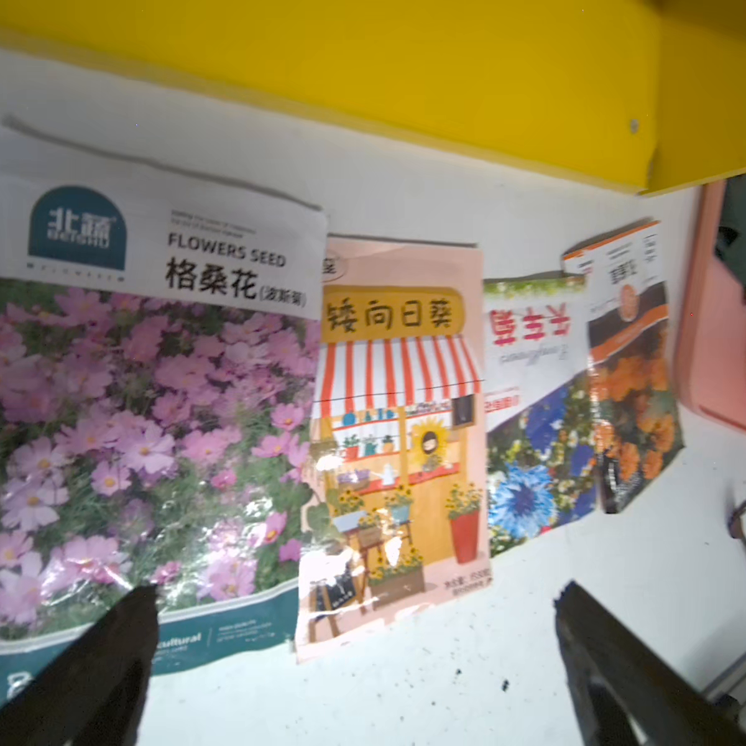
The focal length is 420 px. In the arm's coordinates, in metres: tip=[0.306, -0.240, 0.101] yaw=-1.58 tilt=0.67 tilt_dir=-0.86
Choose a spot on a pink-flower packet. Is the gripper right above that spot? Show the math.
Pink-flower packet: at (130, 419)
Spot straight below the gripper: (251, 493)
Offset right in the picture ≈ -0.041 m
Offset up in the picture ≈ 0.031 m
Picture right, in the arm's axes = (cos(yaw), sin(yaw)) = (cos(-1.58), sin(-1.58)) = (-0.009, -1.000)
Picture up, in the arm's axes = (-sin(yaw), cos(yaw)) = (1.000, -0.009)
Move = offset right * picture right + offset up * picture up = -0.041 * (-0.009, -1.000) + 0.031 * (1.000, -0.009) = (0.031, 0.041) m
New position = tip + move = (0.306, -0.240) + (0.031, 0.041) = (0.337, -0.199) m
Length of the move = sqrt(0.031^2 + 0.041^2) = 0.051 m
Lined up (within 0.02 m)? 0.051 >= 0.02, so no
